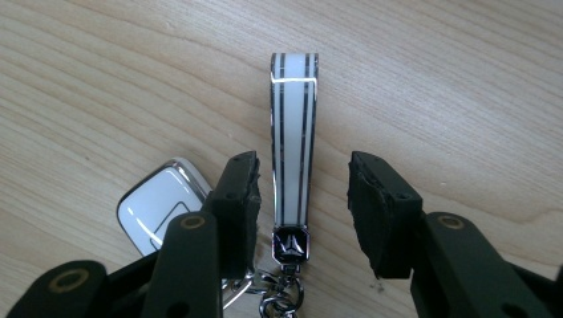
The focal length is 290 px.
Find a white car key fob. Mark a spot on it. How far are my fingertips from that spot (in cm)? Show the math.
Where the fingertips would meet: at (303, 175), depth ≈ 11.2 cm
White car key fob: at (156, 204), depth ≈ 12.2 cm
Forward = object depth − fingertip depth = 12.2 − 11.2 = 1.0 cm
Right of the fingertips ≈ -6.1 cm
Down from the fingertips ≈ 1.3 cm
Distance = √(forward² + right² + down²) = √(1.0² + (-6.1)² + 1.3²) = 6.3 cm
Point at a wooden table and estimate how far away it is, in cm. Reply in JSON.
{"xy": [465, 80], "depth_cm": 12.0}
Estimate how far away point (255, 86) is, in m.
0.13
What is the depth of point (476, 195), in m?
0.13
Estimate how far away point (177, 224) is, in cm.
7.0
